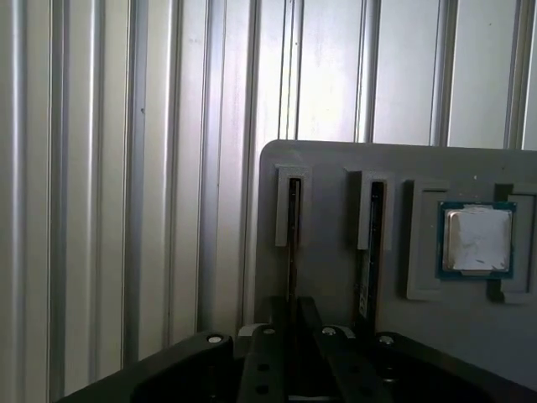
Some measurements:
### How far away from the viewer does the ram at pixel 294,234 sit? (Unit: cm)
The ram at pixel 294,234 sits about 16.0cm away.

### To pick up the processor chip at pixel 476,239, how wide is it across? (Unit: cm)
roughly 3.4cm

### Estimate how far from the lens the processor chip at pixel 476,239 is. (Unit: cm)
15.5cm or so.

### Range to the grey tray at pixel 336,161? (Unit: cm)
Maybe 16.4cm.

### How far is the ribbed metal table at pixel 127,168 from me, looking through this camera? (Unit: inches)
6.8in from the camera.

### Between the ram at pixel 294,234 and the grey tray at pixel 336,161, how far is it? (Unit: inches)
My estimate is 1.6in.

